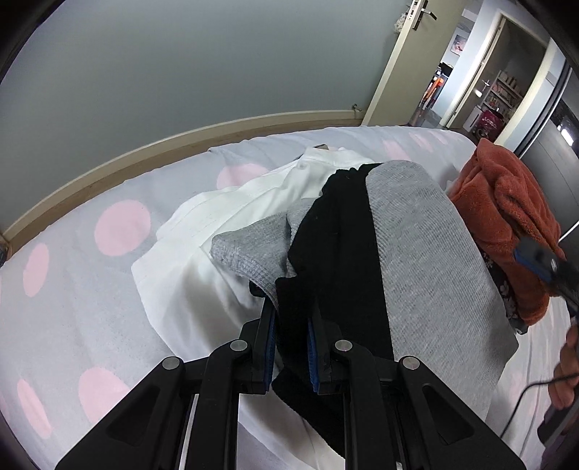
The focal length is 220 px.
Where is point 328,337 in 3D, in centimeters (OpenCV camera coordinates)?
(1.6, 3.8, 8.5)

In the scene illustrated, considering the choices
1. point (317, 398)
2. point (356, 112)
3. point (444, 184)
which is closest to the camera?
point (317, 398)

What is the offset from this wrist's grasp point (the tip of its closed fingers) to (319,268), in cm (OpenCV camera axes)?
(1.8, -2.1, 0.2)

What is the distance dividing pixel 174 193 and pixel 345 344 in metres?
0.218

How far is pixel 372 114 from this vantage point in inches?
50.85

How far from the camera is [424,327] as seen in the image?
132 mm

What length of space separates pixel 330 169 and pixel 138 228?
0.196 metres

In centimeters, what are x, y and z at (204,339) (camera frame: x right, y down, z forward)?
(-5.1, 5.7, 11.9)

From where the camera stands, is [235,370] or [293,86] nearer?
[235,370]

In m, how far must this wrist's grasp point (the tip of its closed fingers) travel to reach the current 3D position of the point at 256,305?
0.020

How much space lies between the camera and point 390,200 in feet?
0.550

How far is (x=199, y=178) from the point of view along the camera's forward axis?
8.98 inches

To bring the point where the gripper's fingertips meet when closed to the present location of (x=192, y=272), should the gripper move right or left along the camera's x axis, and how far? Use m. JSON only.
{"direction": "left", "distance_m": 0.062}

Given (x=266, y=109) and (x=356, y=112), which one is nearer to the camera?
(x=266, y=109)

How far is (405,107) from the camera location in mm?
1439

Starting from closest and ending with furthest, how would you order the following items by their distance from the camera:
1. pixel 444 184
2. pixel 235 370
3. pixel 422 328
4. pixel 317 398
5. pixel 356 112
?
pixel 235 370 → pixel 317 398 → pixel 422 328 → pixel 444 184 → pixel 356 112

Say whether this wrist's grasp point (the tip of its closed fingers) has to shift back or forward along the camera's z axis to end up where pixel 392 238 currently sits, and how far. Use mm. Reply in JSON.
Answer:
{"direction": "forward", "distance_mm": 23}

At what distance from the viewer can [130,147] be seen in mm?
851

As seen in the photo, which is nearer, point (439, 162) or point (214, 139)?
point (439, 162)

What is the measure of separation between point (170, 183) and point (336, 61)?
1305 millimetres

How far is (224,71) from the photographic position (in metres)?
0.775

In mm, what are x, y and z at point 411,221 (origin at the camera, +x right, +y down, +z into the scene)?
(99, -19, 160)

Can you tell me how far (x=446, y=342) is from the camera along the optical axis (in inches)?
5.07

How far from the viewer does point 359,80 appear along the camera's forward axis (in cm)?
112.6

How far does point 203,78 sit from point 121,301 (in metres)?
1.049

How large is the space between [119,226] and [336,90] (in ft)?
4.791

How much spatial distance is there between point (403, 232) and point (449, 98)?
3.368m
